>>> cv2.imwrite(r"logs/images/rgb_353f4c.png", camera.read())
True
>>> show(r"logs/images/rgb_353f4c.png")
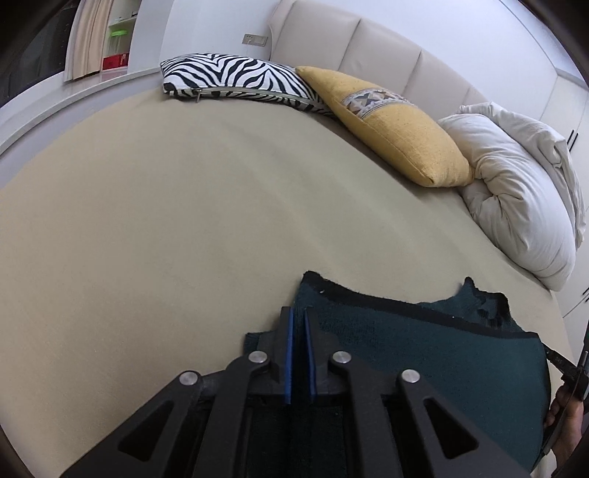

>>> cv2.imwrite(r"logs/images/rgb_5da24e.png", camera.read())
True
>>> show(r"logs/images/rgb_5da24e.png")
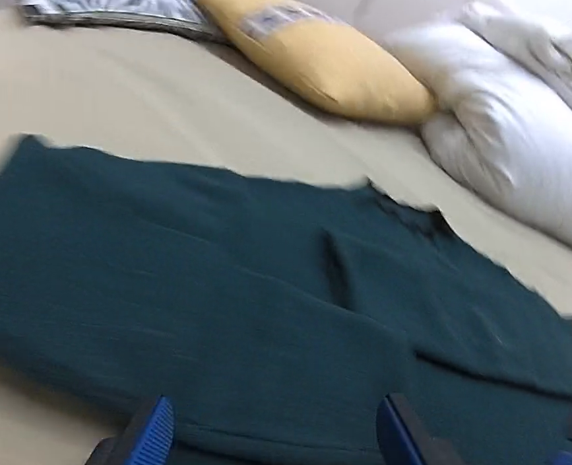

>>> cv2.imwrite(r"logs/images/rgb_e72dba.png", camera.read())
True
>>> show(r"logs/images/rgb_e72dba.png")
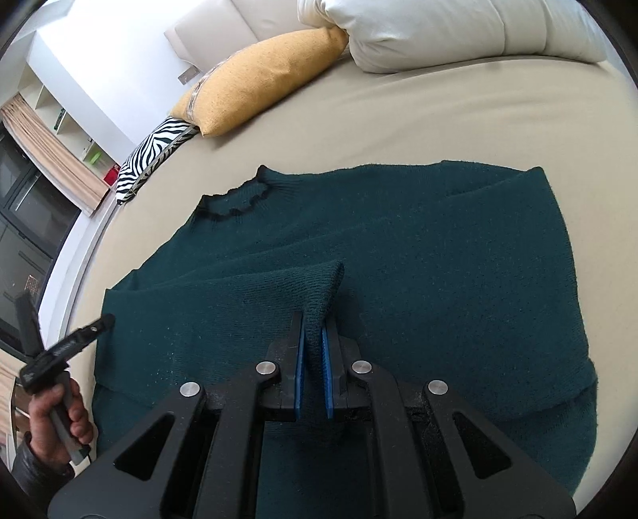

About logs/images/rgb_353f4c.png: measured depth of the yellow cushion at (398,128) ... 11 inches
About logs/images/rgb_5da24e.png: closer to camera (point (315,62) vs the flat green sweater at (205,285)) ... the flat green sweater at (205,285)
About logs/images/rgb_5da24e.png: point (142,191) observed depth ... 9 inches
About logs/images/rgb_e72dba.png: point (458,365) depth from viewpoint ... 4 inches
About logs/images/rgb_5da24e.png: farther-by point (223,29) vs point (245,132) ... 9 inches
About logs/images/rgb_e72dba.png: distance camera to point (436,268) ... 5 inches
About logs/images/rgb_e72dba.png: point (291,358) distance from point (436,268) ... 4 inches
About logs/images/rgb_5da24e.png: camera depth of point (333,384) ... 7 inches
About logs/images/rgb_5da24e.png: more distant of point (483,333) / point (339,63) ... point (339,63)
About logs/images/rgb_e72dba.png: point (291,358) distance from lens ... 3 inches
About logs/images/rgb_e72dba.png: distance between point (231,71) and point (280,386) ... 18 inches
